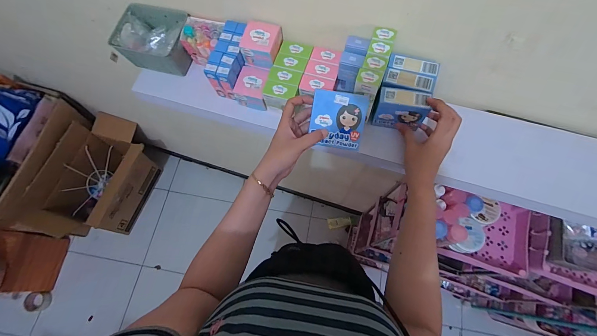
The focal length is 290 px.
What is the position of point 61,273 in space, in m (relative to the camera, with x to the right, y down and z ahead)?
(-1.063, 0.473, 1.285)

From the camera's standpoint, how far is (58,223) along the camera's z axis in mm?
1188

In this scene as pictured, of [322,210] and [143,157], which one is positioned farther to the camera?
[322,210]

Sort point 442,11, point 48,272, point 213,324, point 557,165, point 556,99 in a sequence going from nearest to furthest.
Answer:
point 213,324 < point 442,11 < point 556,99 < point 557,165 < point 48,272

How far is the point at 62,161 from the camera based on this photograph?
3.788 feet

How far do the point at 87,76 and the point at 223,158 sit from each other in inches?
28.06

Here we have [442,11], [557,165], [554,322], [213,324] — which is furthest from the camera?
[554,322]

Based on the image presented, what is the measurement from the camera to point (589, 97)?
1.907 ft

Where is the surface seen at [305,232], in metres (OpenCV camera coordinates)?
(0.038, 0.341, 1.508)

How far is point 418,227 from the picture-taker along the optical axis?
467mm

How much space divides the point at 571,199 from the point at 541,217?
116mm

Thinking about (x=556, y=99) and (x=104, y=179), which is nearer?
(x=556, y=99)

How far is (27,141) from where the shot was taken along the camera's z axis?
3.424ft

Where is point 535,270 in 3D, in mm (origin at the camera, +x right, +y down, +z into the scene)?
(527, 228, 636)

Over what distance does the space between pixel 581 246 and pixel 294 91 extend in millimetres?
697

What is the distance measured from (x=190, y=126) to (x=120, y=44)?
0.951 metres

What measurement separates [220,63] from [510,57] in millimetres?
468

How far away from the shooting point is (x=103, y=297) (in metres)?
1.329

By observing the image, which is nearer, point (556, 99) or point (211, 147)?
point (556, 99)

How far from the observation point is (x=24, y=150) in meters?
1.035

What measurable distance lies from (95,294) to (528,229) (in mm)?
1672

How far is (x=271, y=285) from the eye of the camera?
340 millimetres

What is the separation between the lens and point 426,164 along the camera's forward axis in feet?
1.533
